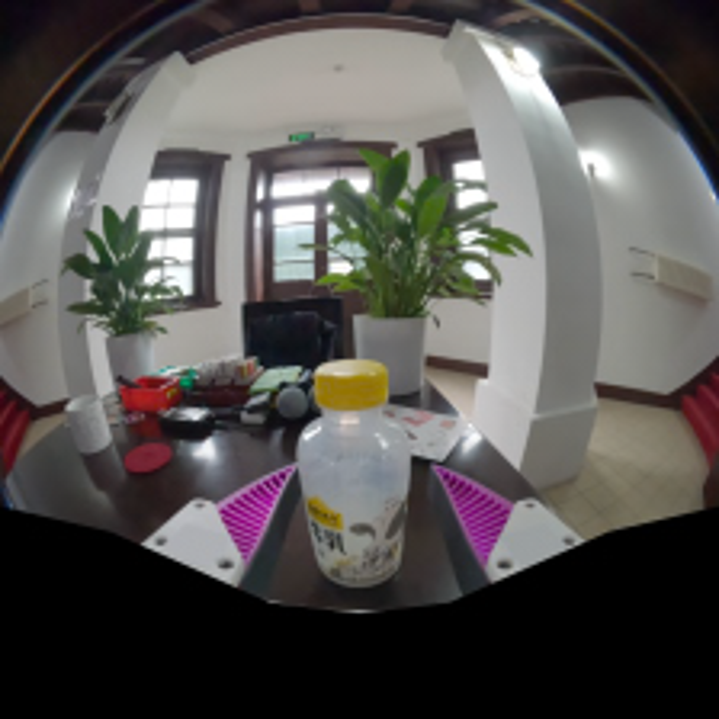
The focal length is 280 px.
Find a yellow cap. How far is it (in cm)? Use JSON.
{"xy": [341, 386], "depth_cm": 14.1}
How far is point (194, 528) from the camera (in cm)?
7.4
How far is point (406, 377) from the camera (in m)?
0.573
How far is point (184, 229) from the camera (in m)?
2.803
